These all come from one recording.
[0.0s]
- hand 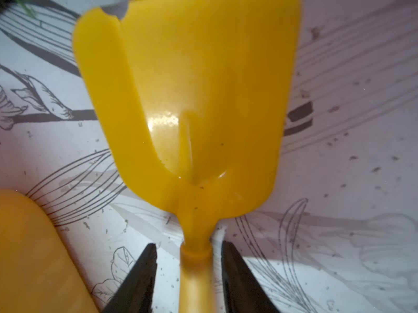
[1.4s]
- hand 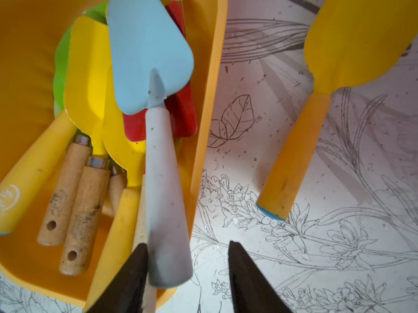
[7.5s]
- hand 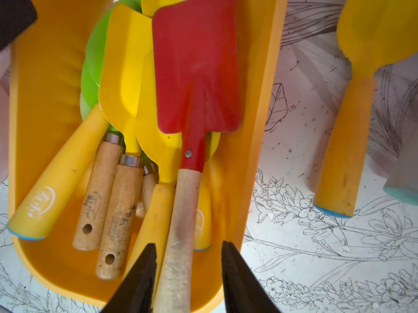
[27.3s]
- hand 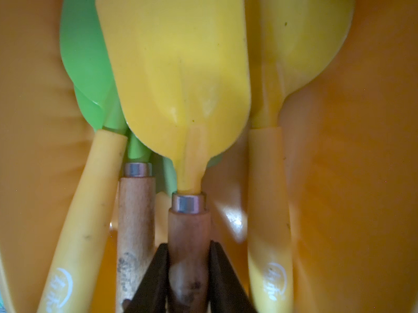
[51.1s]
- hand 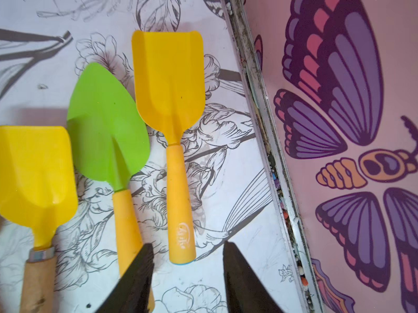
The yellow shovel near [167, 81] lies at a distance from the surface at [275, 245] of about 0.21 m.
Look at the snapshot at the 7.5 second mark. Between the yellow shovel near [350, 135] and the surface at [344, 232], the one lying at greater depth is the surface at [344, 232].
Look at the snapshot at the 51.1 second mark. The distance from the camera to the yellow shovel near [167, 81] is 0.17 m.
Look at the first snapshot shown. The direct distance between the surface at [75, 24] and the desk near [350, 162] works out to 0.14 m.
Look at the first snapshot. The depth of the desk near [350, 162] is 0.08 m.
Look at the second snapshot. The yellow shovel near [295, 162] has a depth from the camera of 0.15 m.
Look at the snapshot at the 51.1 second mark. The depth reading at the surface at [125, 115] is 0.16 m.
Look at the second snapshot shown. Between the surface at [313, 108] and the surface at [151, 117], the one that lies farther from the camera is the surface at [313, 108].
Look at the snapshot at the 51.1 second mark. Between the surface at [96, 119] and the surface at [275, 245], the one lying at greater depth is the surface at [275, 245].
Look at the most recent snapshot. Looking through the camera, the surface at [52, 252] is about 0.15 m away.
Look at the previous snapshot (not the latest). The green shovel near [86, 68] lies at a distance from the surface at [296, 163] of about 0.13 m.
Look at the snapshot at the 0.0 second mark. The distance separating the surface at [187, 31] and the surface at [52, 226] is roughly 0.15 m.
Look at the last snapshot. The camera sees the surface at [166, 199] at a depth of 0.18 m.
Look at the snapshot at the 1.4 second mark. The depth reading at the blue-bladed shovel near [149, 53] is 0.11 m.
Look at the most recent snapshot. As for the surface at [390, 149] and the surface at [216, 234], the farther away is the surface at [216, 234].
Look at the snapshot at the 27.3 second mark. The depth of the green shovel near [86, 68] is 0.09 m.
